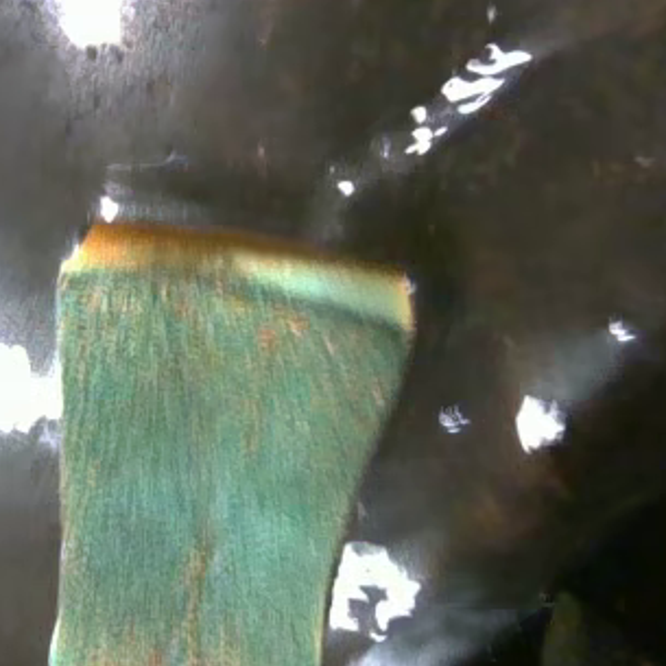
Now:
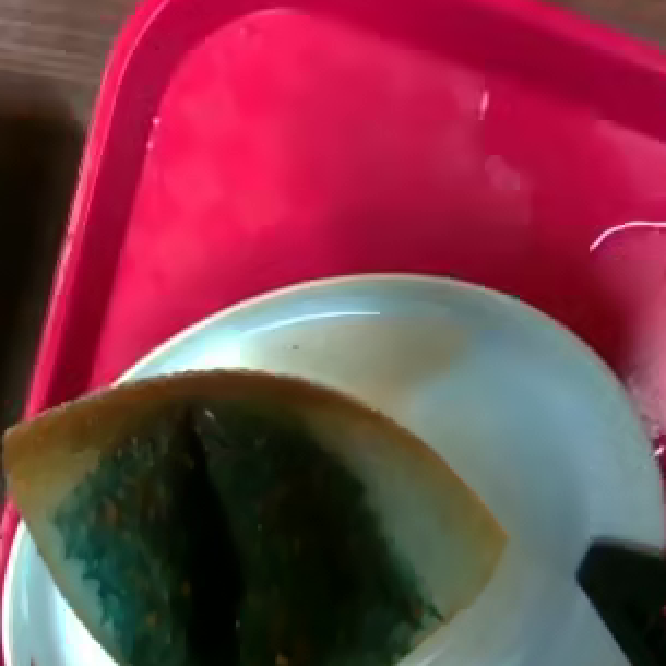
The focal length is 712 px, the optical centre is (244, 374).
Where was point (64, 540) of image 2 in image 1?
moved
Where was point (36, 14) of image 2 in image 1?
out of view
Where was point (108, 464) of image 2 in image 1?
moved
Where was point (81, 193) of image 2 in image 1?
out of view
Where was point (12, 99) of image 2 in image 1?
out of view
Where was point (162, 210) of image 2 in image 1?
out of view
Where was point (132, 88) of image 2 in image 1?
out of view
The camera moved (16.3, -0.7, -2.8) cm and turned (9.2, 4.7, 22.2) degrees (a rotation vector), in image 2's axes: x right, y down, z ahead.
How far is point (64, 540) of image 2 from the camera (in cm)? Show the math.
Match in image 1: it moved, so can't triangulate
Depth ≈ 7.2 cm
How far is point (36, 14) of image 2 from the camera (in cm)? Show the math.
Match in image 1: out of view, so can't triangulate
Depth ≈ 16.3 cm
